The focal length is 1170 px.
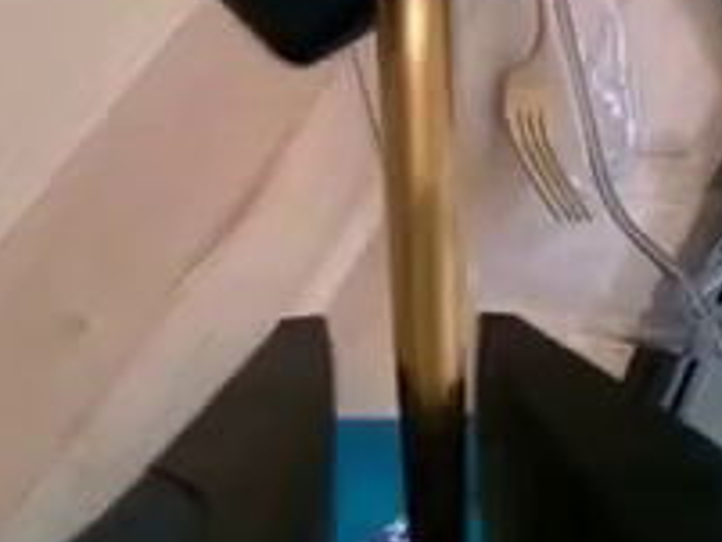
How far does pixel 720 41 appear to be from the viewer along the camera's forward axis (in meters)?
0.52

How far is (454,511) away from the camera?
100 mm

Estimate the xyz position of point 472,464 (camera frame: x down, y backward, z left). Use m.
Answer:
(0.016, -0.101, -0.009)

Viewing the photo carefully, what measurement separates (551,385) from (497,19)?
32.9cm

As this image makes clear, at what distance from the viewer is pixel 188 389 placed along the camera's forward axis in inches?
12.45

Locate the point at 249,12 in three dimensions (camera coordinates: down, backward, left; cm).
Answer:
(-2.1, -9.5, 0.9)

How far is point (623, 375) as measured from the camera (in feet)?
1.55

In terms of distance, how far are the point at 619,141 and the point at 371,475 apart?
215 millimetres

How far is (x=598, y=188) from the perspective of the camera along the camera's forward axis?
0.46m

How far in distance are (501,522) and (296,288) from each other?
25.1cm

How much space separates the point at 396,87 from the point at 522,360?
2.4 cm

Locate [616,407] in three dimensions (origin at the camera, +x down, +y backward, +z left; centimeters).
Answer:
(1.0, -8.5, -1.8)

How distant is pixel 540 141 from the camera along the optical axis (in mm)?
425

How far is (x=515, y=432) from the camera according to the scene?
0.09 metres

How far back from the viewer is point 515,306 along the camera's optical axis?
0.42 metres

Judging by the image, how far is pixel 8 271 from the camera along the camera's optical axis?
27.4 cm

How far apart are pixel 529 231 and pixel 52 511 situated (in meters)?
0.21

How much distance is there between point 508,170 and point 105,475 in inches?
7.33
